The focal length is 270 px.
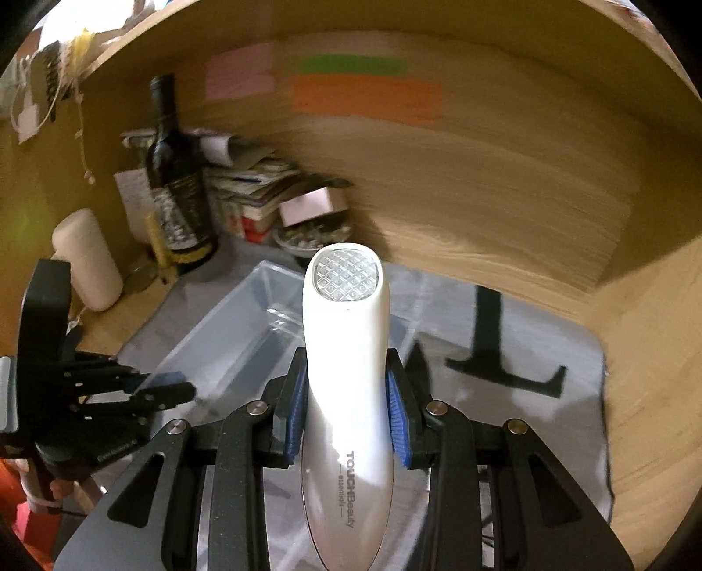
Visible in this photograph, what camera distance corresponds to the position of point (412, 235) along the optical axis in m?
0.387

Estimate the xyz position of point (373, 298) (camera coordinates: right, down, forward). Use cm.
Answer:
(1.2, 0.2, 11.0)

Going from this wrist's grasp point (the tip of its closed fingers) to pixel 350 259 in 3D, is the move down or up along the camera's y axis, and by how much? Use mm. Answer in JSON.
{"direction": "up", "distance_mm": 51}

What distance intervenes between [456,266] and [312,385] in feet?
1.159

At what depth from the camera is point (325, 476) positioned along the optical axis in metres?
0.078

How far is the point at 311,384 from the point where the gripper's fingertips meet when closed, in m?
0.036

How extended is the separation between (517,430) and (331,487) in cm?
6.4

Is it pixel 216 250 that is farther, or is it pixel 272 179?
pixel 216 250

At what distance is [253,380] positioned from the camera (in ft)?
0.802

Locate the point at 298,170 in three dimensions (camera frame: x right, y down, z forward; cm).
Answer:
(-7.0, -18.5, 37.9)

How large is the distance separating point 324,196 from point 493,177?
224 mm

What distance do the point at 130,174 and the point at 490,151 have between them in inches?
20.48

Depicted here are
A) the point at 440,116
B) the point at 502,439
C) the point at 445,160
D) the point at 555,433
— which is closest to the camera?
the point at 502,439

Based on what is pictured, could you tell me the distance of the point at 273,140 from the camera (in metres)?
0.369

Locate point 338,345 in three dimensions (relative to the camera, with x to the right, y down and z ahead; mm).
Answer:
(-3, 20, 102)

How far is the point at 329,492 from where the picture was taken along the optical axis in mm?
76

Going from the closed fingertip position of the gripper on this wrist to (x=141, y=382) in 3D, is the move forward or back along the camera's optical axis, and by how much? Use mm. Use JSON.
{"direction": "forward", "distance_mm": 29}

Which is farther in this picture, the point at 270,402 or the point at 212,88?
the point at 212,88

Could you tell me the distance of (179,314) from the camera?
0.298 meters

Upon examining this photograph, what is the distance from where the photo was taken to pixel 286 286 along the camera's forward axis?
26.1cm

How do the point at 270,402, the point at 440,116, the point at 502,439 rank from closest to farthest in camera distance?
the point at 502,439
the point at 270,402
the point at 440,116

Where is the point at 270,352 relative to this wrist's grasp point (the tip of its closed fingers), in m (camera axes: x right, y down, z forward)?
(-0.078, 0.026, 0.141)

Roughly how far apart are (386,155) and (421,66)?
135mm

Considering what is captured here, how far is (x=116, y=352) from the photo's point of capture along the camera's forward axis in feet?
0.802

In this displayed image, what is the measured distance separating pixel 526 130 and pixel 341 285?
0.317 m

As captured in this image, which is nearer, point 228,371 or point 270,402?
point 270,402

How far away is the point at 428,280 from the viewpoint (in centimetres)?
36.0
